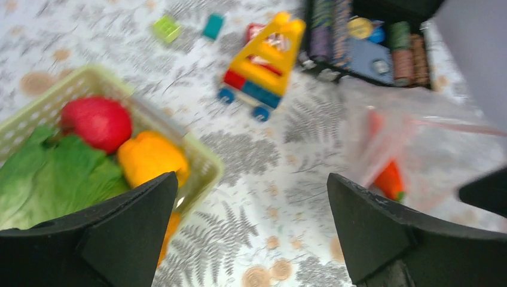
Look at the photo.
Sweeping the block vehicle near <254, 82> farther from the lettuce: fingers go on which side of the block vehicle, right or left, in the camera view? Left.
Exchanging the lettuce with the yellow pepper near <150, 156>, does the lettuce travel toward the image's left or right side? Right.
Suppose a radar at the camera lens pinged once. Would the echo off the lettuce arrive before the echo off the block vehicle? Yes.
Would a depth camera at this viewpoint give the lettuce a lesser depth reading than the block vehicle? Yes.
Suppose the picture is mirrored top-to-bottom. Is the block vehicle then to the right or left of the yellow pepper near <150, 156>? Right.
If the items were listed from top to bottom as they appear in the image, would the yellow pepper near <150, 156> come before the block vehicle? No.
